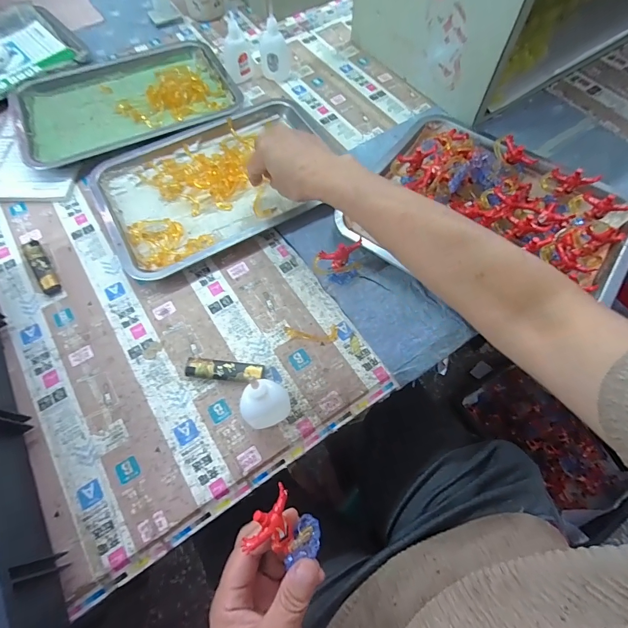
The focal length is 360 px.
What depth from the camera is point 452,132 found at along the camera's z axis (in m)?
0.493

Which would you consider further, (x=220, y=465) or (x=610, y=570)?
(x=220, y=465)

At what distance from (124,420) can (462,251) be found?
0.347m

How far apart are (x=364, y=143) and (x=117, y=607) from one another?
1.116 metres

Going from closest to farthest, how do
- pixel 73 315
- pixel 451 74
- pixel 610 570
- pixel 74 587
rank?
pixel 610 570
pixel 74 587
pixel 73 315
pixel 451 74

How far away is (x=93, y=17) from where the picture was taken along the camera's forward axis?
64.3cm

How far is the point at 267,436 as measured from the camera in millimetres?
350

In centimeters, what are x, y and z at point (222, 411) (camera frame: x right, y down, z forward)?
(-9.1, 9.7, 36.0)

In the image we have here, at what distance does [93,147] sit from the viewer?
502 mm

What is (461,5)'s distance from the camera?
17.69 inches

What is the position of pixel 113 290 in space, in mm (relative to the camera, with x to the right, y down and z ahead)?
(-233, -27, 417)

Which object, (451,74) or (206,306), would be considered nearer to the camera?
(206,306)

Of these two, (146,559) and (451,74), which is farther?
(451,74)

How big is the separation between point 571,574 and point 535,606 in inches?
1.50

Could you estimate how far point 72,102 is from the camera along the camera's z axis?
539 millimetres

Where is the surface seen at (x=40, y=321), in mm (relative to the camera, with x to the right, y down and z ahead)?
(-305, 8, 400)

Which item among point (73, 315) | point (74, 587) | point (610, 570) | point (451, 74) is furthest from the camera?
point (451, 74)

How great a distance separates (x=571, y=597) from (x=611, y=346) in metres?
0.157

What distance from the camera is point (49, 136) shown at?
49.8 centimetres

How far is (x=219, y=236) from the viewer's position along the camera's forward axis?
0.453 metres

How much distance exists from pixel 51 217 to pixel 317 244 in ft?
1.129

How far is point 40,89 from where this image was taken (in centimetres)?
54.0

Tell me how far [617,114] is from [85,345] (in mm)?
789
